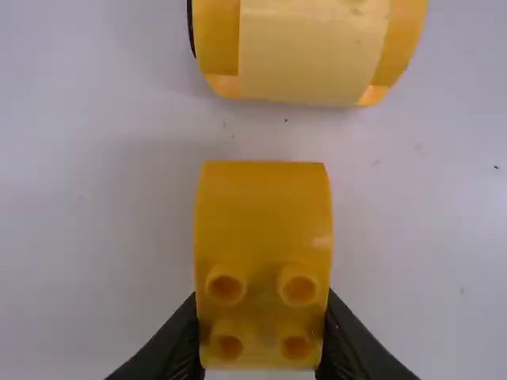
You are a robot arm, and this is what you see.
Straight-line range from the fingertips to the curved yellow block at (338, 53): 0.07 meters.
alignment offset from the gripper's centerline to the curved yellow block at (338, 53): Right 0.02 meters / up 0.07 meters.
